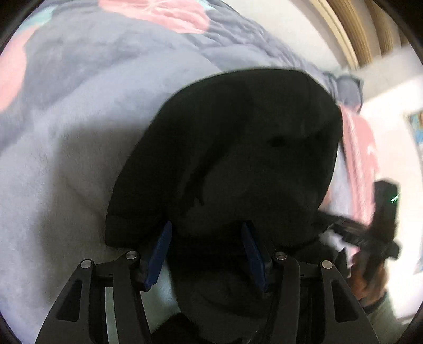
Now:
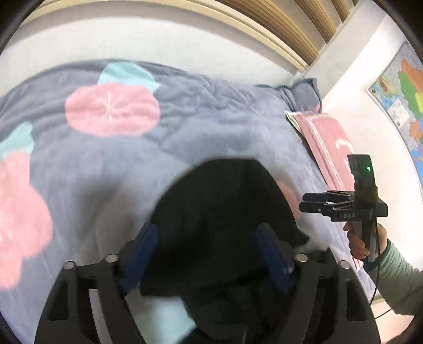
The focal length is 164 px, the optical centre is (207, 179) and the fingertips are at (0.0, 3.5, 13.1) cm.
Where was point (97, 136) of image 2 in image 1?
[129, 16]
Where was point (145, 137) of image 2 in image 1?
[185, 36]
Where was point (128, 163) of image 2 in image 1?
[157, 43]
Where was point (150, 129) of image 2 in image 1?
[193, 33]
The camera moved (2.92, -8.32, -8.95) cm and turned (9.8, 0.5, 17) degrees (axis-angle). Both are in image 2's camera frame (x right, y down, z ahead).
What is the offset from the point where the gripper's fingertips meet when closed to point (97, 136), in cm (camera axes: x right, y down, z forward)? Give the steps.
Match in image 1: (129, 16)
Lens distortion: too large to triangulate
Depth by eye ~ 24.1 cm
Right of the camera ~ -20.1 cm
Down from the camera ~ -8.0 cm
From the fingertips = (right, down, depth) - fingertips = (-20.1, -8.0, 24.1) - (0.0, 3.5, 13.1) = (-20.1, -11.5, 11.0) cm
Between the fingers? no
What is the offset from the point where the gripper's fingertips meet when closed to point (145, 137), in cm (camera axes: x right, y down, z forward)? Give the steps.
Match in image 1: (185, 36)
Lens distortion: too large to triangulate
Depth by eye ~ 29.2 cm
Right of the camera ~ -12.1 cm
Down from the camera ~ -8.1 cm
From the fingertips = (right, down, depth) - fingertips = (-12.1, -8.1, 29.2) - (0.0, 3.5, 13.1) = (-12.1, -11.6, 16.1) cm
Between the fingers? no
